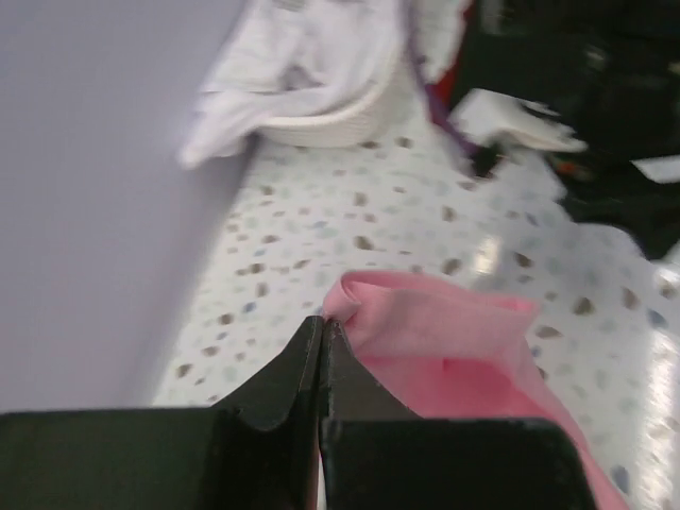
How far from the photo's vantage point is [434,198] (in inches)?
18.55

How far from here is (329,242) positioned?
492 millimetres

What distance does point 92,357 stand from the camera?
0.449m

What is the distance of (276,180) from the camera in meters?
0.554

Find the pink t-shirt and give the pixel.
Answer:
(446, 340)

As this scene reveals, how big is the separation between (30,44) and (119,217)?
173 mm

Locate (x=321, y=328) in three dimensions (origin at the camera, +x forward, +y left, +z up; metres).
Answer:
(0.130, 0.008, -0.022)

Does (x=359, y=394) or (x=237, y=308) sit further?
(x=237, y=308)

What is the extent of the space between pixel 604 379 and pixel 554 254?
122mm

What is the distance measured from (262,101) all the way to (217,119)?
57 millimetres

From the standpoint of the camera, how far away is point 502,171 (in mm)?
457

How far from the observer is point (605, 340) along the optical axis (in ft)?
1.195

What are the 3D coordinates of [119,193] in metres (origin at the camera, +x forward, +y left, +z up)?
(0.448, 0.248, 0.070)

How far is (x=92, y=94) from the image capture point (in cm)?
40.7

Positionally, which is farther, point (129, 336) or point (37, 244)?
point (129, 336)

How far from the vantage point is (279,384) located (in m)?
0.087

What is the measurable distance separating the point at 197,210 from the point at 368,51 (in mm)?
310
